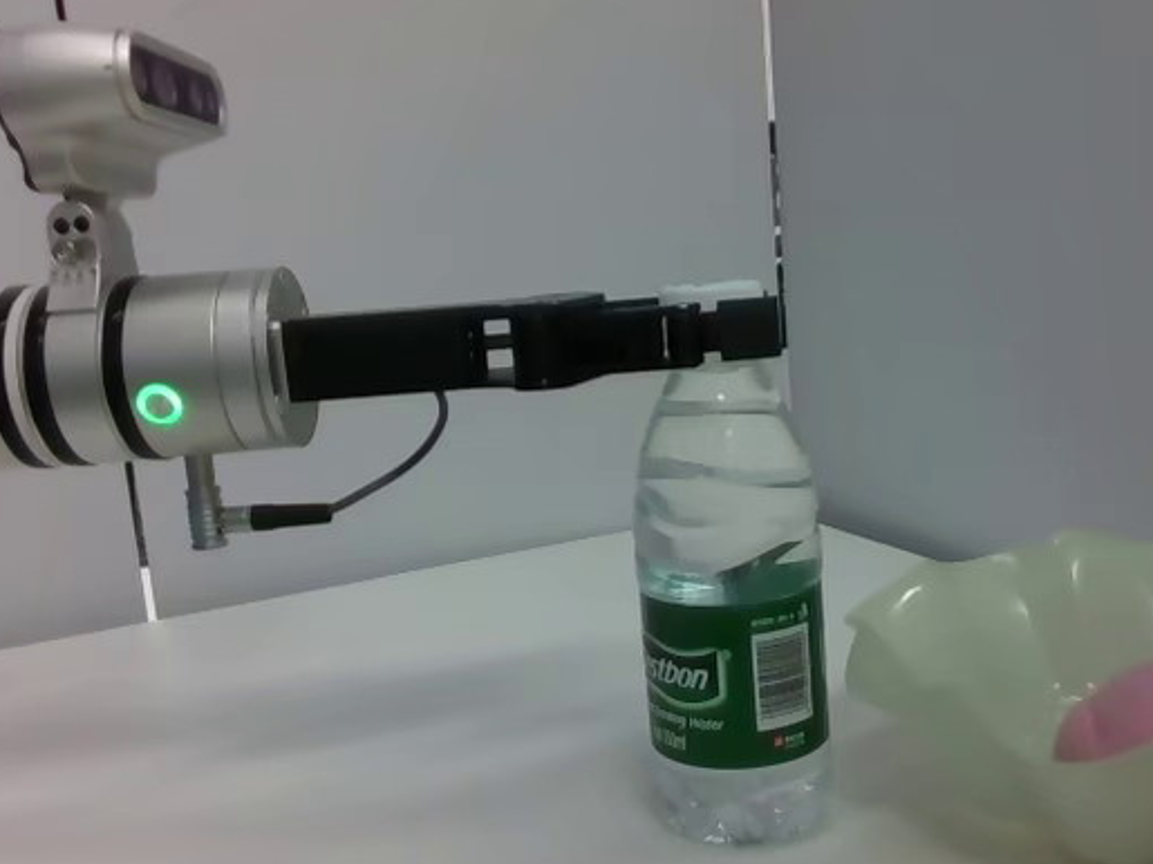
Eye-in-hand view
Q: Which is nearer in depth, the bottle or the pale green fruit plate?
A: The bottle
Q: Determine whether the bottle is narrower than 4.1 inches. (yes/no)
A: Yes
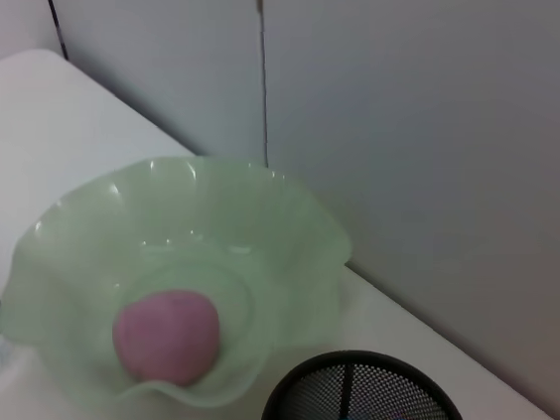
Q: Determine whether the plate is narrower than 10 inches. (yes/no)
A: Yes
